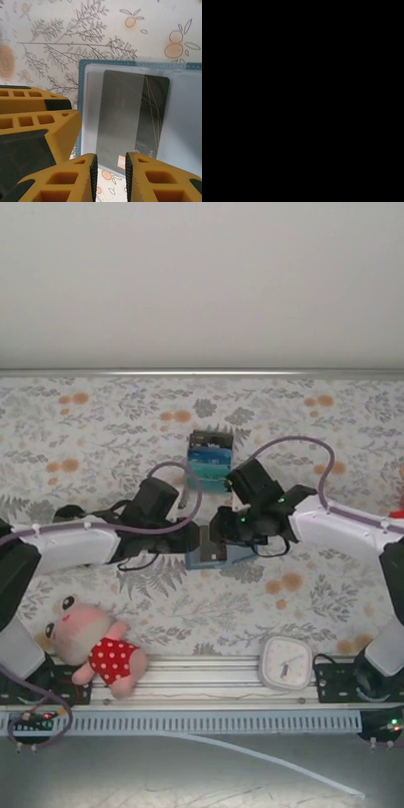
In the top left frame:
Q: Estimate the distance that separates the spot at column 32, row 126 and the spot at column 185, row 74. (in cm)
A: Around 11.1 cm, point to point.
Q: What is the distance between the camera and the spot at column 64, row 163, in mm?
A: Somewhere near 79 mm.
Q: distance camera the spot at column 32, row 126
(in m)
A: About 0.099 m.
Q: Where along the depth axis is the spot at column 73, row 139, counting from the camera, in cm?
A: The depth is 12.3 cm.
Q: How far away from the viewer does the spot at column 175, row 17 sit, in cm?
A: The depth is 11.7 cm.
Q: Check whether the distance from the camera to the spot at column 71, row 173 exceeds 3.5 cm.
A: yes
